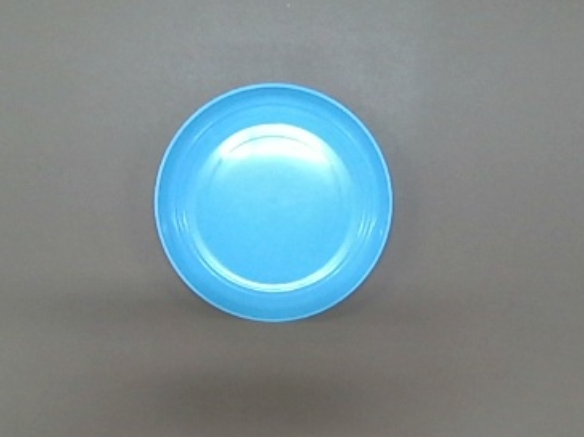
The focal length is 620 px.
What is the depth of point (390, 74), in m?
0.52
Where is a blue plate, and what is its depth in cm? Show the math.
Location: (272, 201)
Edge pixels: (155, 203), (391, 203)
Span in the image = 391 − 155 = 236 px
Physical span ≈ 19.7 cm
Depth = focal length × physical span ÷ span in the image = 620 × 19.7 ÷ 236 = 51.8 cm
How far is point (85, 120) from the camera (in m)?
0.52
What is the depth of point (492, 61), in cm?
51.5
